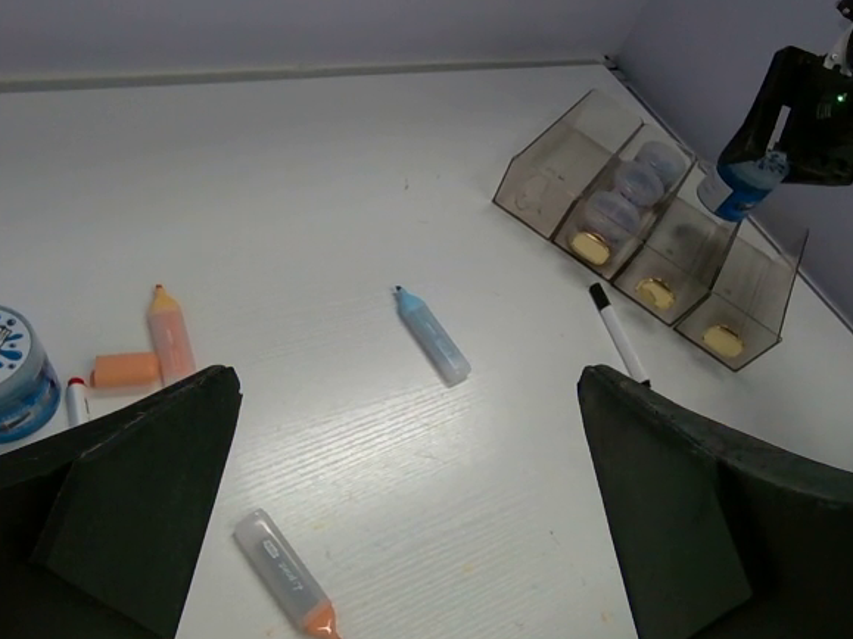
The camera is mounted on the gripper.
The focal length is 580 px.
lateral correction for the blue-lidded jar at x=8, y=396: left
nearer to end effector the orange-tipped marker at x=296, y=591 vs the orange marker at x=165, y=318: orange-tipped marker
remaining stroke from the fingertips to the blue-lidded jar at x=8, y=396 (mm): 89
